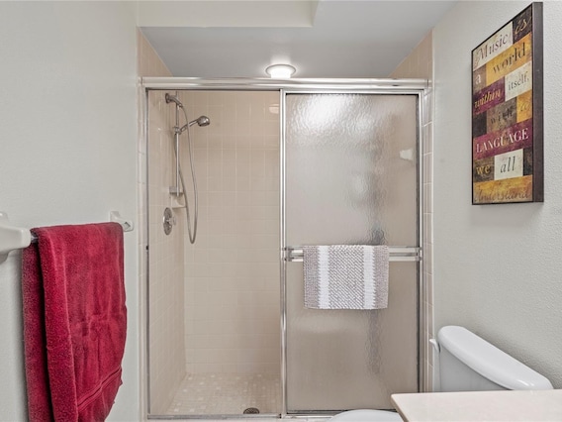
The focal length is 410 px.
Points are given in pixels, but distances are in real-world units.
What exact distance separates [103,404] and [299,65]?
2052 mm

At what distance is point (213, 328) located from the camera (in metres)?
2.98

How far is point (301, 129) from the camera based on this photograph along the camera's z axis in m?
1.98

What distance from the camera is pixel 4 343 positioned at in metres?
0.90

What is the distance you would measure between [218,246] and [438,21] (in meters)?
1.95

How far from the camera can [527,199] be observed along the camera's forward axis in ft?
3.87

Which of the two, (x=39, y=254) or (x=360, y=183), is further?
(x=360, y=183)

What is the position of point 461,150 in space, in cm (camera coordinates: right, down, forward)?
(71, -24, 164)

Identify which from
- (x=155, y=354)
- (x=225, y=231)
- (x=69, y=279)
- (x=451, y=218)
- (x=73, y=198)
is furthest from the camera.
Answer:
(x=225, y=231)

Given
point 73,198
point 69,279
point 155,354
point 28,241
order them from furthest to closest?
point 155,354 → point 73,198 → point 69,279 → point 28,241

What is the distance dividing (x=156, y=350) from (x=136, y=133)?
1.14 meters

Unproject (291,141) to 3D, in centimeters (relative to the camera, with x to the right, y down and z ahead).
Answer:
(5, -34, 198)

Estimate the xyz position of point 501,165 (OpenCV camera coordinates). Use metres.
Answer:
(0.70, -0.14, 1.33)

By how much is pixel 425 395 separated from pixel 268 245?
2.10 metres

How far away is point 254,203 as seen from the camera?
9.71 ft

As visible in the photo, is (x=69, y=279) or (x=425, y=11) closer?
(x=69, y=279)

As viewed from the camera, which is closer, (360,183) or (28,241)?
(28,241)

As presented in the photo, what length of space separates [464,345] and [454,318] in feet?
1.24

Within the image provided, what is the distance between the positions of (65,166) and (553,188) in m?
1.35

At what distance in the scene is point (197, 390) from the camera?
8.68 ft

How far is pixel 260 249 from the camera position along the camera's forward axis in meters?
2.98

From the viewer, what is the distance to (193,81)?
1.96m

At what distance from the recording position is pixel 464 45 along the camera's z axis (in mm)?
1611
